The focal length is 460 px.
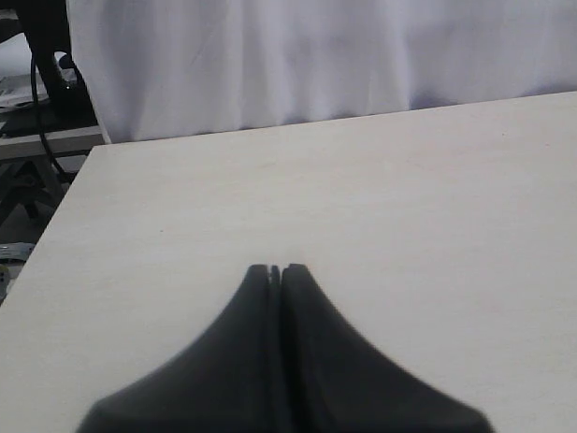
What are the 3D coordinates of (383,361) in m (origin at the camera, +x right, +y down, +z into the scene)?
(0.015, 0.023, 0.076)

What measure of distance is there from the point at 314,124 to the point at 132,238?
32.5 cm

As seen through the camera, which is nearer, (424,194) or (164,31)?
(424,194)

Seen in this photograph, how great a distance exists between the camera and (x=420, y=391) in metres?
0.065

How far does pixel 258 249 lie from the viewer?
455mm

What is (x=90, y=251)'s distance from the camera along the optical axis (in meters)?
0.478

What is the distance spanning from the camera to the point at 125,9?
0.588 metres

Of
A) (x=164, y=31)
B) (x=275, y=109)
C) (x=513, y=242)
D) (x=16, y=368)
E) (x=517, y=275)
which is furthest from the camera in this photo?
(x=275, y=109)

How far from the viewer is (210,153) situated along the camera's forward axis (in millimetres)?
638

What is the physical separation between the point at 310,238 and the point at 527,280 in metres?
0.192

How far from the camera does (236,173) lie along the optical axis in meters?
0.584

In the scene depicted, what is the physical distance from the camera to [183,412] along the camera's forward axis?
54mm

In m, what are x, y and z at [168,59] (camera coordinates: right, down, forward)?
(-0.164, -0.216, 0.624)

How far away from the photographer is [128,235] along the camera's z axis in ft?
1.625

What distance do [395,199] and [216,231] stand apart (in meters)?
0.196

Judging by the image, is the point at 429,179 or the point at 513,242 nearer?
the point at 513,242

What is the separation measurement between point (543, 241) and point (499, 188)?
0.305ft

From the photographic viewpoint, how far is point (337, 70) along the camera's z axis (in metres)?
0.644

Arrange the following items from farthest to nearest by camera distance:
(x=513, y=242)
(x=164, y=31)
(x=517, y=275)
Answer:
1. (x=164, y=31)
2. (x=513, y=242)
3. (x=517, y=275)

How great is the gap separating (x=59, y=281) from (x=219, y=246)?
15.4cm

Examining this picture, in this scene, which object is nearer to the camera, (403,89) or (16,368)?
(16,368)

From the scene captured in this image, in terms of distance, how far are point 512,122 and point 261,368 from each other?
65.4 cm

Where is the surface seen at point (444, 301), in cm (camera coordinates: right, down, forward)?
(12.6, 6.8, 37.9)
